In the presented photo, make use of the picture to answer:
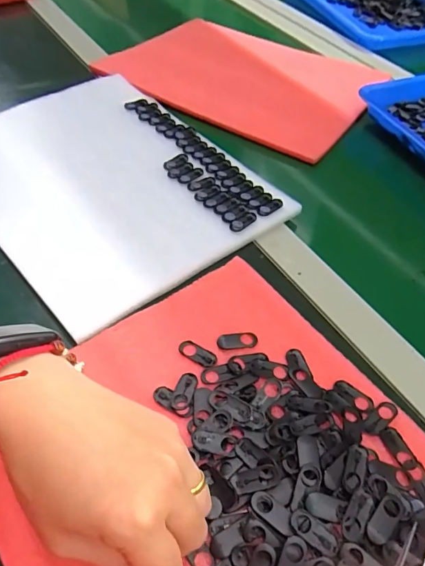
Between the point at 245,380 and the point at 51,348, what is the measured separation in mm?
142

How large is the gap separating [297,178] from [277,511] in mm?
590

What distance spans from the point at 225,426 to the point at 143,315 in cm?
12.1

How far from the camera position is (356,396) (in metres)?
0.30

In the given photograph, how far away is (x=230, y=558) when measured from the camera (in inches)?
9.10

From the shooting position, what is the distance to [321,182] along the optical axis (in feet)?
2.38

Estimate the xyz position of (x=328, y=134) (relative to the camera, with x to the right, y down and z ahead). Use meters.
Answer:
(0.148, -0.188, 0.561)

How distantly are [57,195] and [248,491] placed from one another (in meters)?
0.38

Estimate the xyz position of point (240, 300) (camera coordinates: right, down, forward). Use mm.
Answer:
(24, 15, 361)

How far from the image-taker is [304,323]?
349 mm

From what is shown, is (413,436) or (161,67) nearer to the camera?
(413,436)

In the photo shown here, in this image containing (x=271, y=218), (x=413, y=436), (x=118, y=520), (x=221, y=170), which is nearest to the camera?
(x=118, y=520)

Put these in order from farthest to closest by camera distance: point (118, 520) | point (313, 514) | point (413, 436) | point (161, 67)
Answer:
point (161, 67) > point (413, 436) > point (313, 514) > point (118, 520)

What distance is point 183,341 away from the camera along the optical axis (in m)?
0.33

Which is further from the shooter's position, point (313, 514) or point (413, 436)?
point (413, 436)

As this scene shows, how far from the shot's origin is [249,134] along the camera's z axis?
555 mm

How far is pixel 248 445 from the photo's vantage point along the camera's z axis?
0.885 feet

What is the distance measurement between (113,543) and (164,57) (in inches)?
26.28

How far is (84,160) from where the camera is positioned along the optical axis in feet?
1.66

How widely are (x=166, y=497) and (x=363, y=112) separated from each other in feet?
1.94

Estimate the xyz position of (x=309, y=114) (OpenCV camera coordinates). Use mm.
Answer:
(129, -221, 586)

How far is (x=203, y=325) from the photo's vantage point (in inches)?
13.57

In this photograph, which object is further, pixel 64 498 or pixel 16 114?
pixel 16 114
